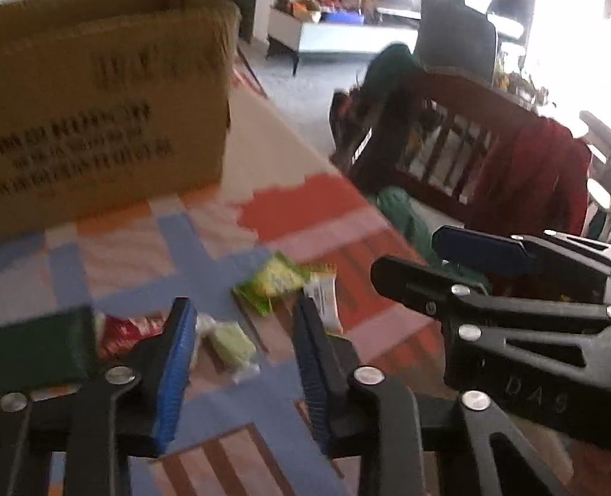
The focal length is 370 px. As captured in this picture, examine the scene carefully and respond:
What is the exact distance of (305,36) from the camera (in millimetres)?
1943

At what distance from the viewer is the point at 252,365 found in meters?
0.20

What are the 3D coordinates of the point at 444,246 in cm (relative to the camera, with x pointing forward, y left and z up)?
(18.4, -7.4, -0.1)

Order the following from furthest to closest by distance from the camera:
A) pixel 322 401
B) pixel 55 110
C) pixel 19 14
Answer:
pixel 19 14
pixel 55 110
pixel 322 401

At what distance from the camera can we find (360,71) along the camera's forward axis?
2.44 metres

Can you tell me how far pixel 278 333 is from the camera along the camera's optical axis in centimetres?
21.9

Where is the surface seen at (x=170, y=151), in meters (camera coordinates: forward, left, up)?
(0.237, 0.094, 0.068)

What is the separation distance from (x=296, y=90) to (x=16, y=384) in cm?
213.5

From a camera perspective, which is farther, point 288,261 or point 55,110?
point 288,261

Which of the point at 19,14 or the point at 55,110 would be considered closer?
the point at 55,110

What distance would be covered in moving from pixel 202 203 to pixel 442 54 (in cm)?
127.0

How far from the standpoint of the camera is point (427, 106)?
0.51 metres

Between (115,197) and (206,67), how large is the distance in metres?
0.12

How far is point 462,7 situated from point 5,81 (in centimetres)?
131.2

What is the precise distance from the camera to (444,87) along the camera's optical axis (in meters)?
0.46

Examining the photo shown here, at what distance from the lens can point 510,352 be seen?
3.13 inches

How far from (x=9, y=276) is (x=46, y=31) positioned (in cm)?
21.2

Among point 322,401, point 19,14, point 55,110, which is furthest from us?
point 19,14

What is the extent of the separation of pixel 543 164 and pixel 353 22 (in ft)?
6.95

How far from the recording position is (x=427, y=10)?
1.10 meters

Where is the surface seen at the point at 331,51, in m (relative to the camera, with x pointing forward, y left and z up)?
(2.144, -0.211, 1.279)

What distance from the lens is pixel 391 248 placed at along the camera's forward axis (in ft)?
0.94

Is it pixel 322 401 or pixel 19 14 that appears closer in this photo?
pixel 322 401
